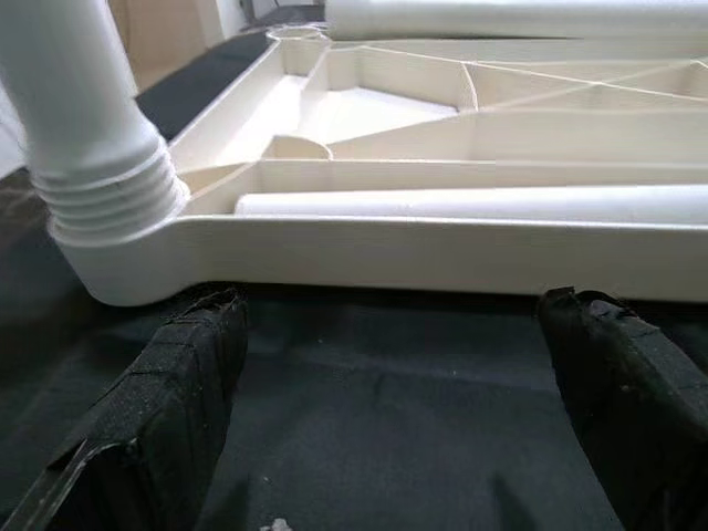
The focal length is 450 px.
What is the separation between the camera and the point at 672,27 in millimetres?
335

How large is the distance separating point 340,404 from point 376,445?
0.063 feet

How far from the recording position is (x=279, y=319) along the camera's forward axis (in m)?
0.181

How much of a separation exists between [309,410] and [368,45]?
34.0cm

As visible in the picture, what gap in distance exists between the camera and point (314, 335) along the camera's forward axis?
0.174m

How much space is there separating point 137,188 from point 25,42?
5.4 cm

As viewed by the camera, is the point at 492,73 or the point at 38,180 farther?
the point at 492,73

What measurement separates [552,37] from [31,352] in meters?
0.401

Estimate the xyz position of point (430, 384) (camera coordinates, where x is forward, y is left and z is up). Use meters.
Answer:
(0.154, -0.028, -0.044)

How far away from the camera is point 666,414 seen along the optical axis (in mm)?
62

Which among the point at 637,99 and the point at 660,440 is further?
the point at 637,99

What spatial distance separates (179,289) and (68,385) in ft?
0.177

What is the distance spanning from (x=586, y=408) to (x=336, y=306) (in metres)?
0.115

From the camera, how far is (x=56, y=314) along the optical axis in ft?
0.619

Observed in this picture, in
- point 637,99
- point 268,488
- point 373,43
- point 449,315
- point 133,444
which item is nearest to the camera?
point 133,444

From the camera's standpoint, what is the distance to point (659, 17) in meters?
0.338

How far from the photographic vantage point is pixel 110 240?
169mm

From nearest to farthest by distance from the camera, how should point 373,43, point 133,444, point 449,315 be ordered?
point 133,444
point 449,315
point 373,43

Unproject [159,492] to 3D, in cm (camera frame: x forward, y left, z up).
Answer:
(6.2, 2.7, -3.3)

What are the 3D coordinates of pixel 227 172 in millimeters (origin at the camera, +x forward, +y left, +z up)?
(212, 59, 41)

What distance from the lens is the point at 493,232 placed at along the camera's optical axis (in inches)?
5.94

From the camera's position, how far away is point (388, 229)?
15.9 cm

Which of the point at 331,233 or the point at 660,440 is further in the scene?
the point at 331,233
